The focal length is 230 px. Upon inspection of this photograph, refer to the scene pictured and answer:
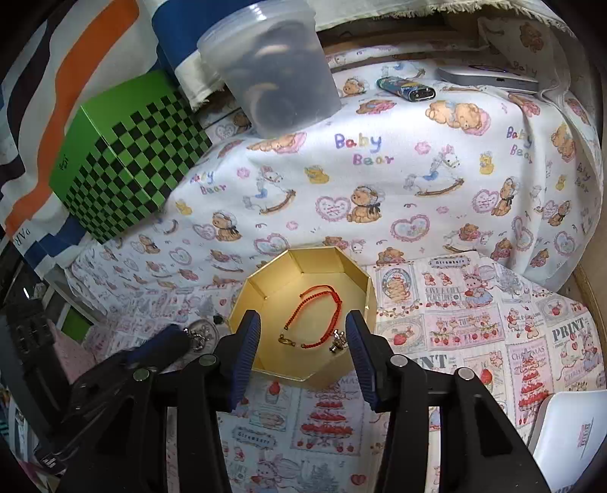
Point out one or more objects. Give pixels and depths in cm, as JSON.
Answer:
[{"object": "frosted tub", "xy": [269, 68], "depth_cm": 11.9}, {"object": "gold box", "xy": [334, 262], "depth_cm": 22.2}]

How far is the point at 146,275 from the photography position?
0.317m

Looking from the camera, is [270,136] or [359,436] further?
[270,136]

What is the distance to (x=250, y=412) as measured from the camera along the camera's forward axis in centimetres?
16.5

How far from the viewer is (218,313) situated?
0.863 ft

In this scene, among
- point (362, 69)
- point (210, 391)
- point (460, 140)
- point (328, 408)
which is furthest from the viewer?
point (362, 69)

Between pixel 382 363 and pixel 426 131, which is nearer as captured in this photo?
pixel 382 363

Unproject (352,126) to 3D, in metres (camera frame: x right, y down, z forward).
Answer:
(0.031, -0.083, 0.131)

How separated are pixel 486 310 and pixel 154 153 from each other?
331 millimetres

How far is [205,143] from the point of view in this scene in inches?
9.76

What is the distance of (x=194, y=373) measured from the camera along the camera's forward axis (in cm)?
6.7

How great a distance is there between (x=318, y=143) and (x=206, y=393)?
14.9 centimetres

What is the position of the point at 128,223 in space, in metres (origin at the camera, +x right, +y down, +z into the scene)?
(-0.190, -0.035, 0.198)

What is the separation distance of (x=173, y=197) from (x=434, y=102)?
0.231 meters

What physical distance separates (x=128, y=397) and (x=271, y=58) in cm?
19.3

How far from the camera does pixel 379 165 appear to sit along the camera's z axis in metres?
0.143

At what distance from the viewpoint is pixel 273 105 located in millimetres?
142

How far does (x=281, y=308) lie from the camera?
0.230m
